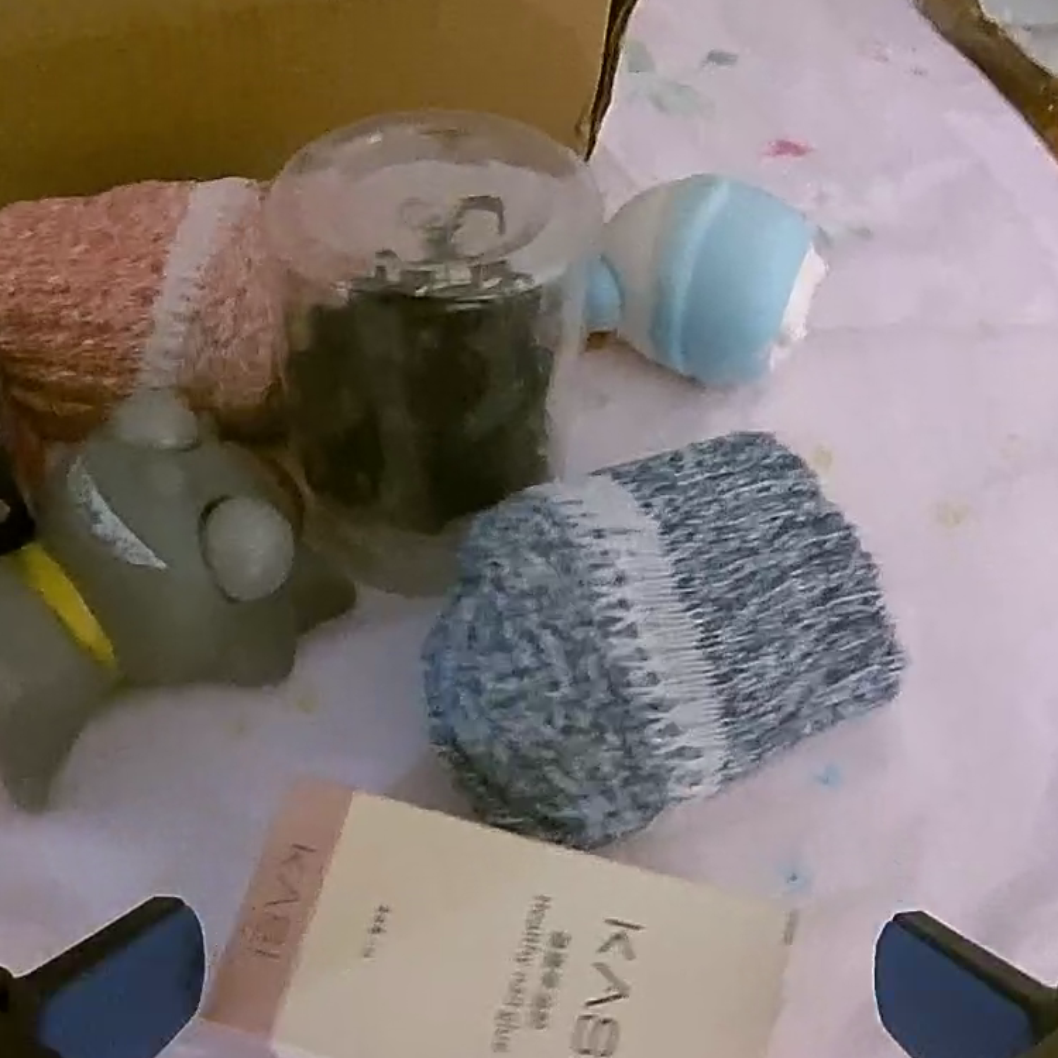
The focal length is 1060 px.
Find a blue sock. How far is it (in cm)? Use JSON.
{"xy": [663, 635], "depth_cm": 15.2}
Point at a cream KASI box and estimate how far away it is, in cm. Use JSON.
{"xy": [522, 974], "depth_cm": 14.0}
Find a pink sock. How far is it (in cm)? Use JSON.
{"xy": [127, 296], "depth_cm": 18.8}
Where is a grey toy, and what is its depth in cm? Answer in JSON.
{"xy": [141, 579], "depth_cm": 15.3}
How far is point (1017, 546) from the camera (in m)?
0.219
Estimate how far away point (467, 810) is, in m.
0.177
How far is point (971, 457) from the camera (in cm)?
23.0
